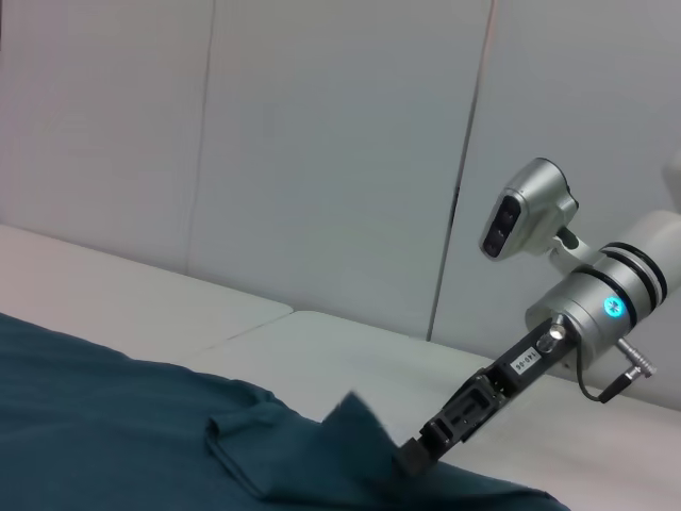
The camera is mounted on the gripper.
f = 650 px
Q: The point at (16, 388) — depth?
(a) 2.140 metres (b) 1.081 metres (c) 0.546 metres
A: c
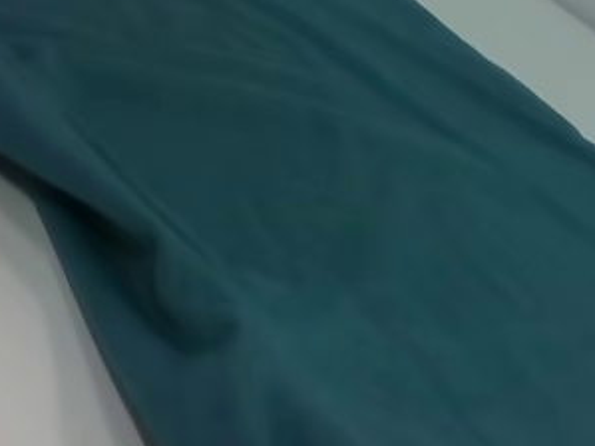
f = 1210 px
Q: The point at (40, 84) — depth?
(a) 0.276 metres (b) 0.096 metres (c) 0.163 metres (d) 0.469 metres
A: d
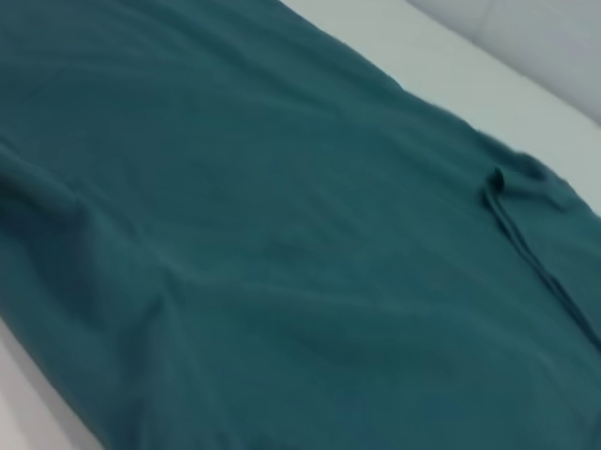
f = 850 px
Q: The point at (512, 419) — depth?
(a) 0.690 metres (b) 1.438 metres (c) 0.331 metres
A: c
